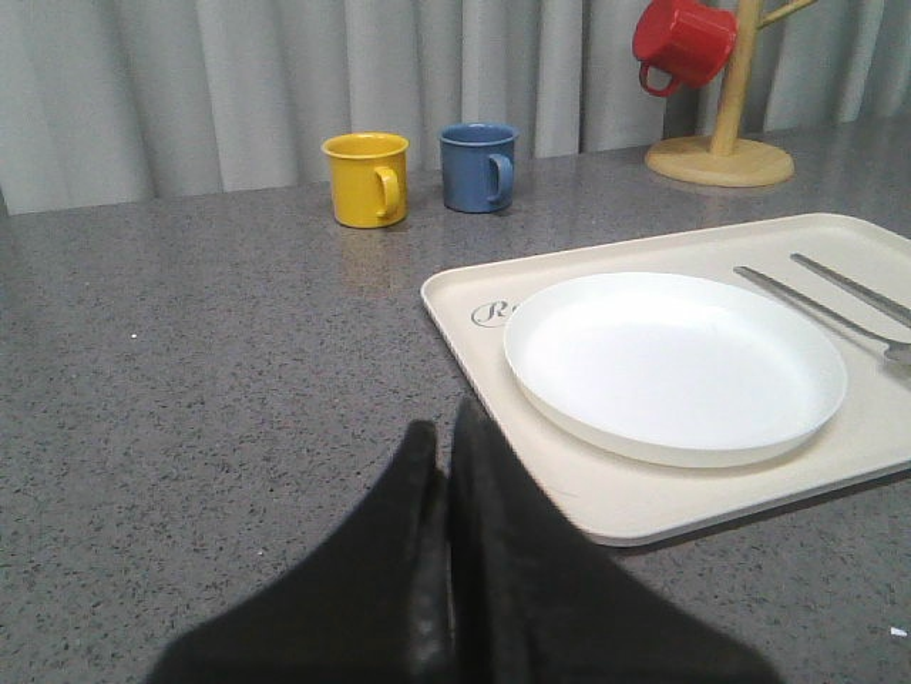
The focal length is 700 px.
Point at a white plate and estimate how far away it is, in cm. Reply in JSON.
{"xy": [665, 369], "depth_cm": 40.7}
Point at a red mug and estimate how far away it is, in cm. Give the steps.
Position in the image: (685, 39)
Edge pixels: (634, 48), (732, 48)
Size in the image = 732 - 634 = 98 px
True size: about 9.0 cm
Distance from the camera = focal length * true size / size in the image = 700 * 9.0 / 98 = 64.3 cm
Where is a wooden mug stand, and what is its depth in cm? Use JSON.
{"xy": [726, 160], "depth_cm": 74.4}
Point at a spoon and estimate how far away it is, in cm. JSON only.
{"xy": [760, 278], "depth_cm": 51.2}
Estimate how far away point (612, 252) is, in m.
0.548
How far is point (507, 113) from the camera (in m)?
0.779
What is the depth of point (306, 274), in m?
0.544
